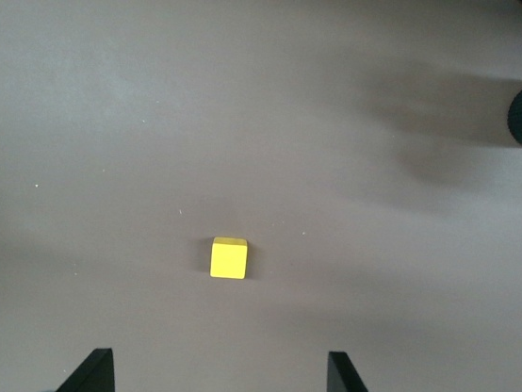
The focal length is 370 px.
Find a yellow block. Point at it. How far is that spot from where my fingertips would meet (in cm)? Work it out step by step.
Where the fingertips would meet: at (224, 360), depth ~ 16.4 cm
Yellow block: at (230, 252), depth ~ 51.9 cm
Ahead = object depth - fingertip depth = 51.9 - 16.4 = 35.5 cm
Right of the fingertips ~ -1.5 cm
Down from the fingertips ~ -2.5 cm
Straight-line distance = sqrt(ahead**2 + right**2 + down**2) = sqrt(35.5**2 + (-1.5)**2 + (-2.5)**2) = 35.6 cm
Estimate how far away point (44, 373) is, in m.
0.600
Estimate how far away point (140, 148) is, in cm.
53.9
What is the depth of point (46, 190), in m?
0.549
